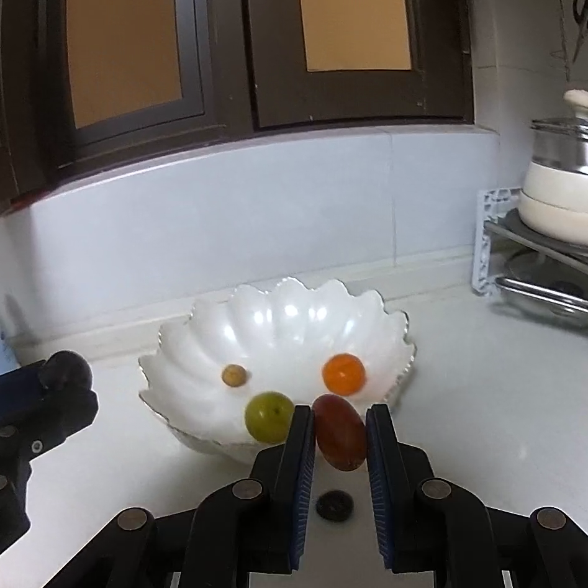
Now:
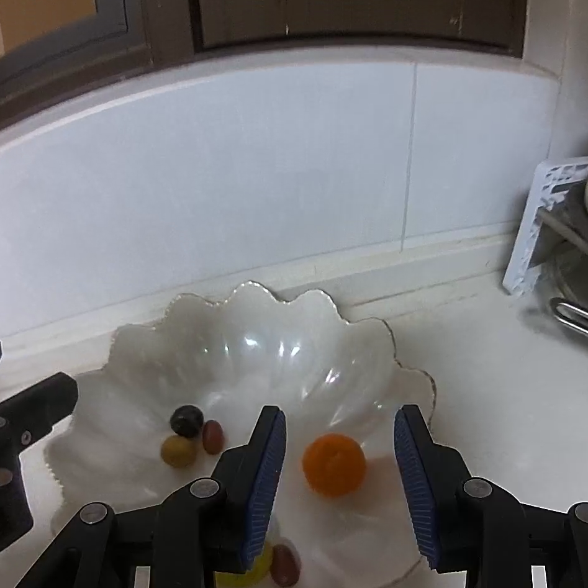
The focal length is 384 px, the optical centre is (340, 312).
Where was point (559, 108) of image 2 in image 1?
[501, 155]
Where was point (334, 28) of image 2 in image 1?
[341, 116]
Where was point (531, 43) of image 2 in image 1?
[478, 111]
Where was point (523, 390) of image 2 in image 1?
[487, 347]
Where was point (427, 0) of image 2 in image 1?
[400, 92]
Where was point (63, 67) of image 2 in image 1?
[157, 133]
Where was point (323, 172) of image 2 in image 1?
[336, 207]
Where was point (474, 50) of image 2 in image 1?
[436, 123]
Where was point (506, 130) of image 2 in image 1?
[461, 175]
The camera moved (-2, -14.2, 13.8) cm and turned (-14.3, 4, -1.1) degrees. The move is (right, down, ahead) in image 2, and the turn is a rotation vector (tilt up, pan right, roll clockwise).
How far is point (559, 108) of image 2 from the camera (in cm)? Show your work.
In image 1: (501, 155)
Lens distortion: too large to triangulate
Estimated depth ~ 33.1 cm
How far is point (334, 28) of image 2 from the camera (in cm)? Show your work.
In image 1: (341, 116)
Lens distortion: too large to triangulate
Estimated depth ~ 28.2 cm
